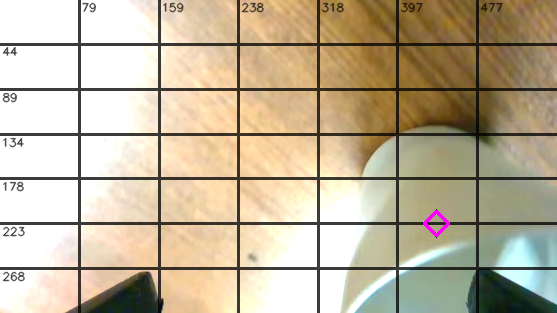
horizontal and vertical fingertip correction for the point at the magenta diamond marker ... Right by 3 cm, then up by 3 cm.
